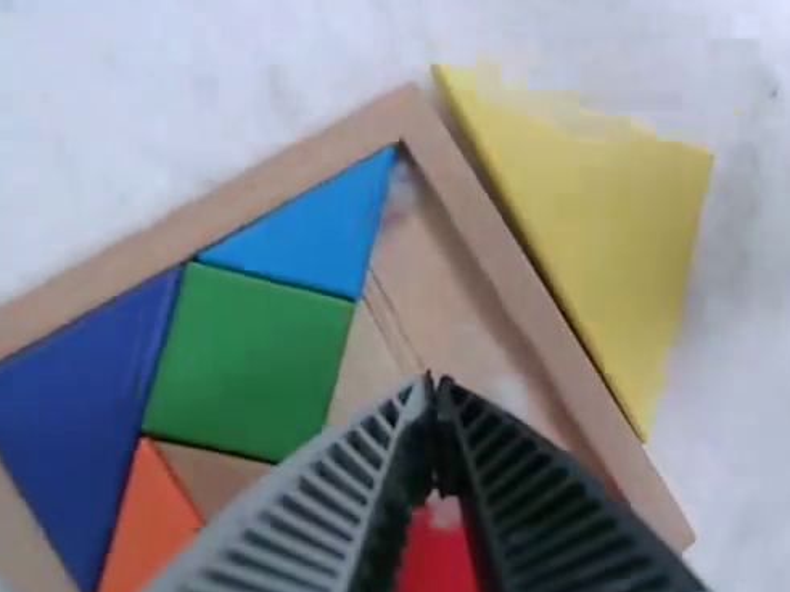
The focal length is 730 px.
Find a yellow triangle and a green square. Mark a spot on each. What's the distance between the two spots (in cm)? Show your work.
Yellow triangle: at (602, 197), depth ~ 15.8 cm
Green square: at (248, 365), depth ~ 14.4 cm
Offset across the image ~ 8.0 cm
Depth offset = 15.8 - 14.4 = 1.4 cm
Straight-line distance = sqrt(offset across the image**2 + depth offset**2) = sqrt(8.0**2 + 1.4**2) = 8.1 cm
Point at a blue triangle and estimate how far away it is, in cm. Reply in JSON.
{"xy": [60, 407], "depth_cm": 13.7}
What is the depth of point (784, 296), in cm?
16.1
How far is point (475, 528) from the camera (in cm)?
10.2
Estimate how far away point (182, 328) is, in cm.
14.2
